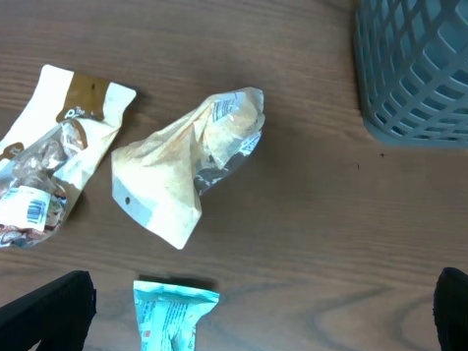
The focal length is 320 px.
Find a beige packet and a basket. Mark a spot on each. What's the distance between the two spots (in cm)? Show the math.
Beige packet: pixel (169, 165), depth ≈ 31.6 cm
Basket: pixel (455, 57), depth ≈ 24.0 cm
Gap across the image ≈ 24.7 cm
Depth gap = 31.6 − 24.0 = 7.6 cm
Total distance = √(gap across the image² + depth gap²) = √(24.7² + 7.6²) = 25.8 cm
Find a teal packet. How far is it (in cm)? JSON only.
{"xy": [171, 305], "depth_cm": 29.3}
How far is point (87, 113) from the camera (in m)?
0.370
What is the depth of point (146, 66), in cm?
41.9
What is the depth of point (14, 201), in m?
0.296
